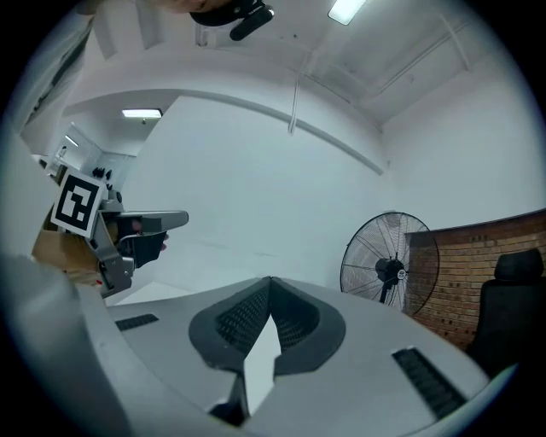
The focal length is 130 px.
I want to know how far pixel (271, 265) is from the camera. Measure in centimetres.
73.1
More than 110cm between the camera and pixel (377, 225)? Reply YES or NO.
NO
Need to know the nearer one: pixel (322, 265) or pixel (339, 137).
pixel (322, 265)
